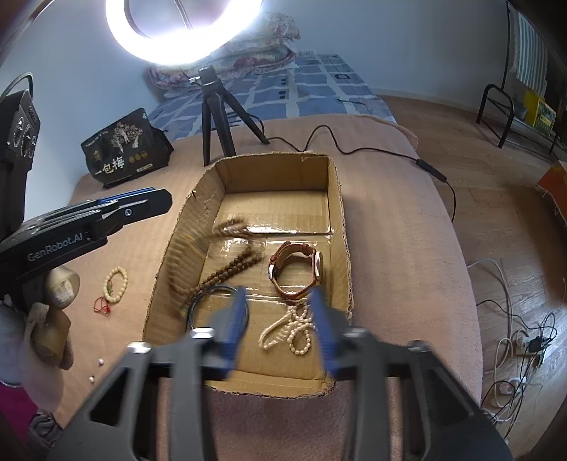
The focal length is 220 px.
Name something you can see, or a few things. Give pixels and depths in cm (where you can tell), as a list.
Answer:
- brown-strap watch [297, 273]: 23.5 cm
- cable [390, 152]
- open cardboard box [336, 199]: 22.5 cm
- white pearl string [291, 326]
- black bag [124, 149]: 38.2 cm
- dark bangle [198, 304]

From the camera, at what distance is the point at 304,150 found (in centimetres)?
36.6

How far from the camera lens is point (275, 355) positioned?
187mm

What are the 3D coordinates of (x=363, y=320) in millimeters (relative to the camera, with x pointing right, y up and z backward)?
(86, -86, -199)

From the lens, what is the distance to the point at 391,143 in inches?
14.09

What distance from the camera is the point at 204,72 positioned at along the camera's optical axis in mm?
236

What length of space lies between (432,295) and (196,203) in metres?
0.308

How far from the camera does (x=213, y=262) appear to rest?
10.29 inches

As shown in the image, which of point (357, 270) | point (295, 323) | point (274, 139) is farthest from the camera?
point (274, 139)

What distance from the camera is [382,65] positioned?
40.44 inches

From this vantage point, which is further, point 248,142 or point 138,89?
point 138,89

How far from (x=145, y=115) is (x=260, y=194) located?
317 millimetres

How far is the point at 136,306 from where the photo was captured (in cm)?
24.6

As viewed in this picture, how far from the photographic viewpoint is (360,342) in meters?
0.071

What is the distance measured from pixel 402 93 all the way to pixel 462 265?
1.586 metres

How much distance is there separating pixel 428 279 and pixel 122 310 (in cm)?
41.1

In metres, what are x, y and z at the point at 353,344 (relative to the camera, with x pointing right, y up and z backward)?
(0.028, -0.040, -0.070)

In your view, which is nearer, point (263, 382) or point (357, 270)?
point (263, 382)
